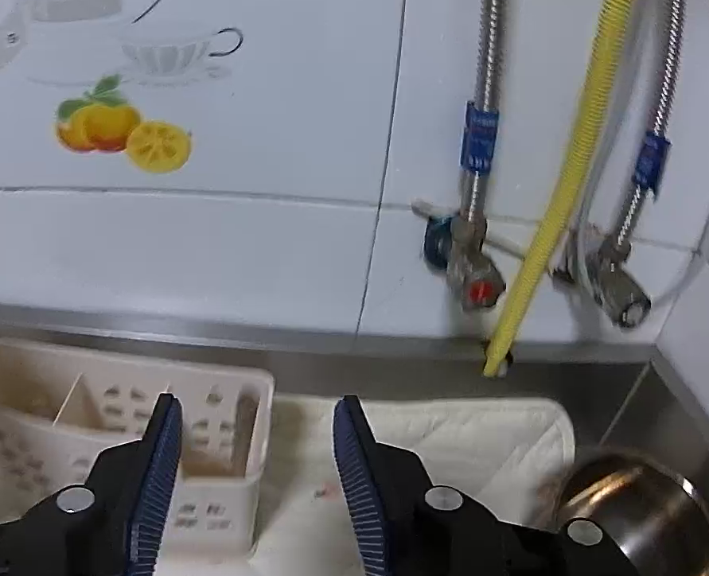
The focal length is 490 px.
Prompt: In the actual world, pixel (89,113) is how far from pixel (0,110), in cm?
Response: 7.4cm.

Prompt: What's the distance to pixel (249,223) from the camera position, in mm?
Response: 340mm.

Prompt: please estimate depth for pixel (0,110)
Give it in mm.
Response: 266mm.

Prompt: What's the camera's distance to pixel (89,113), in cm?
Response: 28.1cm.

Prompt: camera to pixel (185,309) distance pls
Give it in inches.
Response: 14.6in.

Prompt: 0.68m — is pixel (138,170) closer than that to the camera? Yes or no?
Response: Yes.

